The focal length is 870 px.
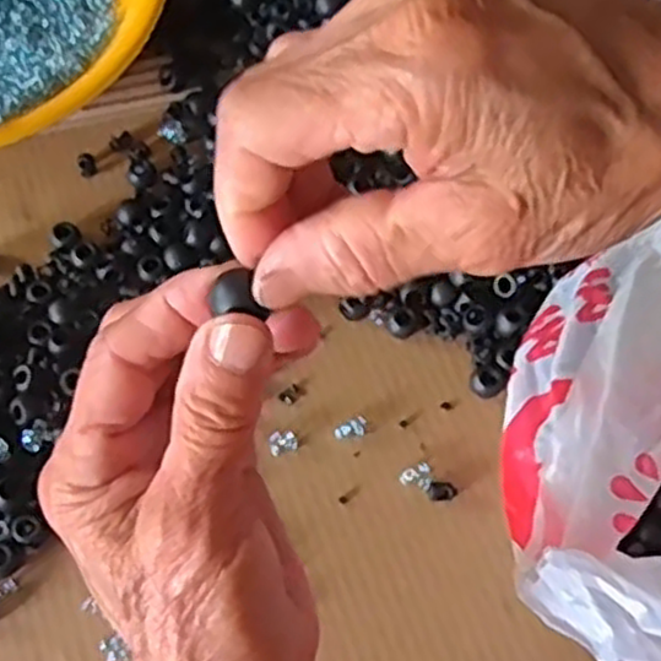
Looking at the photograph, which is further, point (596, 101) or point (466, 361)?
point (466, 361)

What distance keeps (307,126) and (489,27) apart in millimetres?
38

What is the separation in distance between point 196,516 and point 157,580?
20 mm

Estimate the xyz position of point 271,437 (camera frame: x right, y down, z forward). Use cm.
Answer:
(-2.8, 5.0, 40.5)

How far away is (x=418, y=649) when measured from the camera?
37.7 cm

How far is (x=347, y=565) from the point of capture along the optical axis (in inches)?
15.26

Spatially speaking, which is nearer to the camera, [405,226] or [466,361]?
[405,226]

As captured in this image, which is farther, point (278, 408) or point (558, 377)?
point (278, 408)

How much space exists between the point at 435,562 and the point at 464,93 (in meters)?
0.273

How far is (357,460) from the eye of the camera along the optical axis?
1.340ft

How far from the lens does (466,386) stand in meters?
0.429

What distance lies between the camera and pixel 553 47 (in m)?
0.168

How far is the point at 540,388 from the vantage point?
1.237 ft

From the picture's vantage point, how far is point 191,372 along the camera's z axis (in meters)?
0.208

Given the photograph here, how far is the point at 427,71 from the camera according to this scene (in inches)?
6.41

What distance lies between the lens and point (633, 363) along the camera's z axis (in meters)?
0.346

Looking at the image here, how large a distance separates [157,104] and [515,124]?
343 millimetres

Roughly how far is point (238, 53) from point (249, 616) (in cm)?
35.9

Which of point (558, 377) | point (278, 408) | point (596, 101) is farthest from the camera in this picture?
point (278, 408)

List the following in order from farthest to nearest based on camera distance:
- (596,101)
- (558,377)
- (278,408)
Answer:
(278,408) > (558,377) > (596,101)

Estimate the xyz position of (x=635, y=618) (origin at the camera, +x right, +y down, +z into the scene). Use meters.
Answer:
(0.089, 0.085, 0.266)

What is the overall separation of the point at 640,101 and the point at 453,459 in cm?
26.1

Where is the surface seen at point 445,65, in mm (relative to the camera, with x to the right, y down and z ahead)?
(20, -47, 162)
